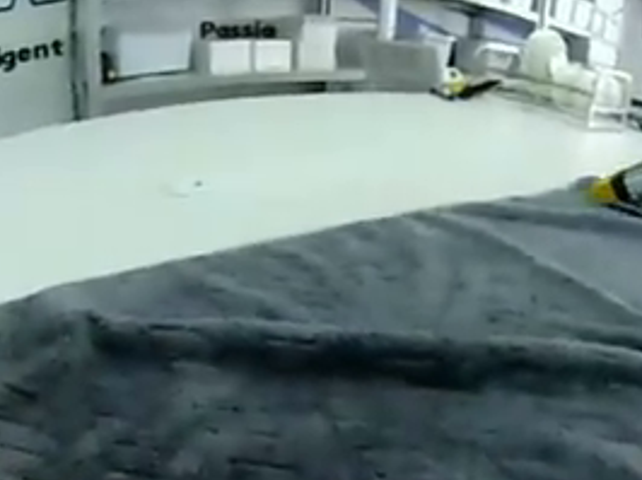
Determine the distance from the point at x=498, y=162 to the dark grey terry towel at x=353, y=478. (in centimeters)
61.4 cm

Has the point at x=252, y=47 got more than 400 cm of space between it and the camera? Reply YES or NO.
NO.

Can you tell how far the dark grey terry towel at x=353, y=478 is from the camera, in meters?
Approximately 0.175 m.

